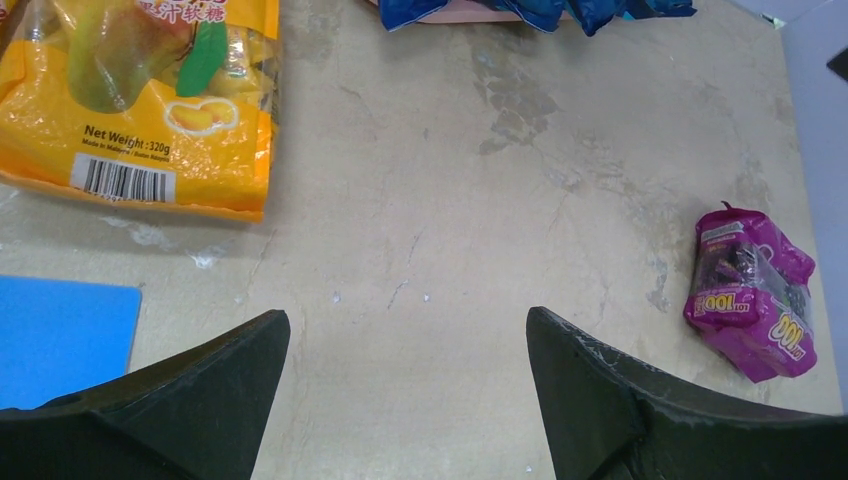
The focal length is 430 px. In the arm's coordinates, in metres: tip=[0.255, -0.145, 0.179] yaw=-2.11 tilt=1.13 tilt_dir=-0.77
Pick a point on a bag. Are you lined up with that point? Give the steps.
Bag: at (749, 312)
Spot straight below the gripper: (313, 333)
Error right in the picture ≈ 0.397 m
Error up in the picture ≈ 0.023 m
Picture right, in the arm's axes = (cos(yaw), sin(yaw)) = (cos(-2.11), sin(-2.11)) = (-0.513, -0.858)
Picture up, in the arm's axes = (-sin(yaw), cos(yaw)) = (0.858, -0.513)
Move = error right * picture right + error up * picture up = 0.397 * (-0.513, -0.858) + 0.023 * (0.858, -0.513) = (-0.184, -0.352) m
Target = tip + move = (0.255, -0.145) + (-0.184, -0.352) = (0.071, -0.497) m
Length of the move = sqrt((-0.184)^2 + (-0.352)^2) = 0.397 m
Lined up (within 0.02 m)? 0.397 >= 0.02, so no
